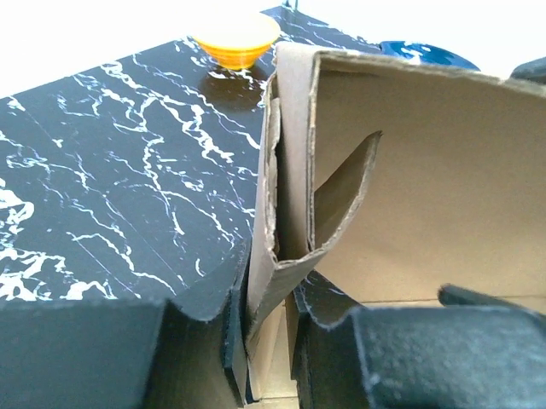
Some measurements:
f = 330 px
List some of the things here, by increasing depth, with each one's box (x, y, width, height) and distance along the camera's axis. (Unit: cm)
1. blue bowl: [380, 41, 100, 30], 46.8 cm
2. yellow bowl: [192, 13, 89, 57], 47.9 cm

